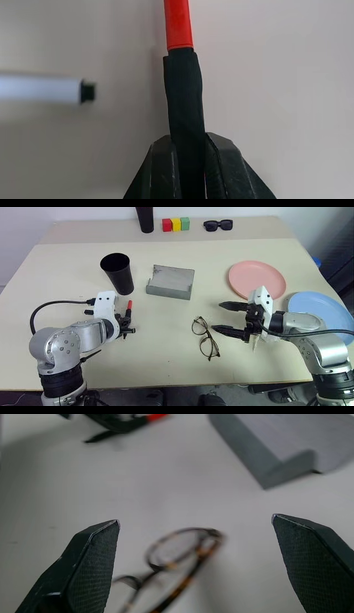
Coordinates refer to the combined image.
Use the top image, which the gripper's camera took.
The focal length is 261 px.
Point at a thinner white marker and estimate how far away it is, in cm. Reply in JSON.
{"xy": [21, 85], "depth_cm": 9.7}
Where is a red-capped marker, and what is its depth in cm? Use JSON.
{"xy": [181, 73], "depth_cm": 9.6}
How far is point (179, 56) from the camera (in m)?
0.098
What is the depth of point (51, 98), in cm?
9.7
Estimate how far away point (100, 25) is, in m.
0.104
